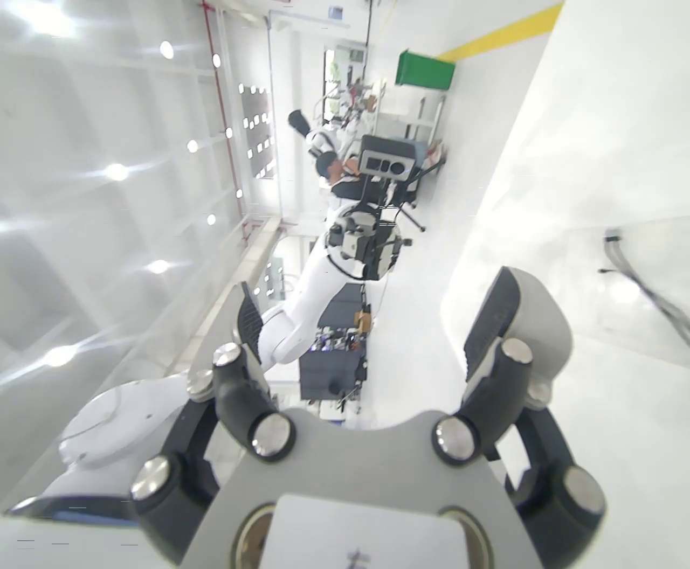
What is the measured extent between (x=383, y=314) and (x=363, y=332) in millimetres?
841

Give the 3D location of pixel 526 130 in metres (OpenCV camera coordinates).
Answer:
(0.226, -0.190, 0.336)

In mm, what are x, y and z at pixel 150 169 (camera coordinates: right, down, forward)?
(-3632, -1621, 4050)

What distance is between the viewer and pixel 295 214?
22.743 ft

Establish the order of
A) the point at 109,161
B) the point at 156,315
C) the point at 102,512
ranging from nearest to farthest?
the point at 102,512, the point at 109,161, the point at 156,315

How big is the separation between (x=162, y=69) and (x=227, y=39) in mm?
2499

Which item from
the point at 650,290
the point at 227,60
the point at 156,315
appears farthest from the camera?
the point at 227,60

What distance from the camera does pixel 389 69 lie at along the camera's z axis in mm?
3998

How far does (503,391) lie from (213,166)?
22.246ft

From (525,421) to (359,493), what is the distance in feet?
0.17

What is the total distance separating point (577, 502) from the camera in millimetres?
52

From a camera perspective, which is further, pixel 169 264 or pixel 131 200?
pixel 169 264

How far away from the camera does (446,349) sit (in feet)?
6.12

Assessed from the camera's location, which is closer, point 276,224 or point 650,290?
point 650,290

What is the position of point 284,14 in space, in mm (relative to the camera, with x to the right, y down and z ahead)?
(-1801, -5602, 5355)

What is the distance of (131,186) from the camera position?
3.78 m

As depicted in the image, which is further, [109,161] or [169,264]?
[169,264]

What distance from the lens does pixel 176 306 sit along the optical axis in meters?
4.81

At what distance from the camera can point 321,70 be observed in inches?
227.79

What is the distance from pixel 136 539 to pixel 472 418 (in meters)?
0.42

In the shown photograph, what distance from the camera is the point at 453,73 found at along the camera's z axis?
2149 millimetres

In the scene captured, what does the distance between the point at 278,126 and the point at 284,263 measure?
3.57 m

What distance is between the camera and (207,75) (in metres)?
5.08
